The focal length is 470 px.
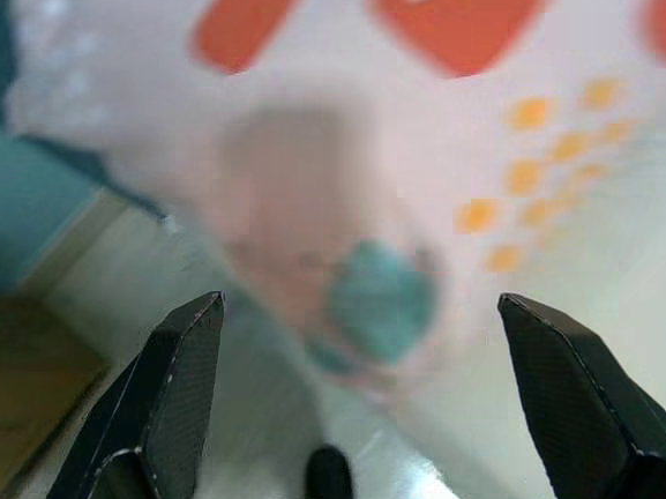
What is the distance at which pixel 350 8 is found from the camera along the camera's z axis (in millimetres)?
197

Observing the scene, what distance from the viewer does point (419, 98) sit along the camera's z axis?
193mm

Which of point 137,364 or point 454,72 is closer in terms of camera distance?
point 137,364

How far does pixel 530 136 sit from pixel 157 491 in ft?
0.63

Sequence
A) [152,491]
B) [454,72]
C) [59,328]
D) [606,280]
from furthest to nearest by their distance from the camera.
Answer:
[59,328] → [606,280] → [454,72] → [152,491]

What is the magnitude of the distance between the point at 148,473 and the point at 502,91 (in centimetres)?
18.5

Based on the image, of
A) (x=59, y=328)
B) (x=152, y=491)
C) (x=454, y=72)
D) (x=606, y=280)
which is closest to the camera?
(x=152, y=491)

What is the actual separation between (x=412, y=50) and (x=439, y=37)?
1.2 centimetres

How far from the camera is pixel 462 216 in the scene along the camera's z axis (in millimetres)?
203

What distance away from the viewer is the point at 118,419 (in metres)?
0.07

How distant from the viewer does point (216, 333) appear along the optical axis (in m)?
0.11

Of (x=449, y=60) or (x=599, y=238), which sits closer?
(x=449, y=60)

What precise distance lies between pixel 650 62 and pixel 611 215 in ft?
0.27

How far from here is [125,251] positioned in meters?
0.83

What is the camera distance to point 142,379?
0.251 ft

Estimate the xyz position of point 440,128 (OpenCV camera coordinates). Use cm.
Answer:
(4.4, -5.0, 19.3)

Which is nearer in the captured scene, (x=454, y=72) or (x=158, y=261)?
(x=454, y=72)

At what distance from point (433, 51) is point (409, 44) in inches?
0.41

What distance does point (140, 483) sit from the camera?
6.9 centimetres

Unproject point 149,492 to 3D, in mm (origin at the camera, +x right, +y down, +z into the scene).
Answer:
(-28, 37, 70)

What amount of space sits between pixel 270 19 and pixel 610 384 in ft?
0.64

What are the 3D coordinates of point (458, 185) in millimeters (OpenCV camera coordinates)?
(53, -27, 199)

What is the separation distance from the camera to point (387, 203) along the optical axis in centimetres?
19.8
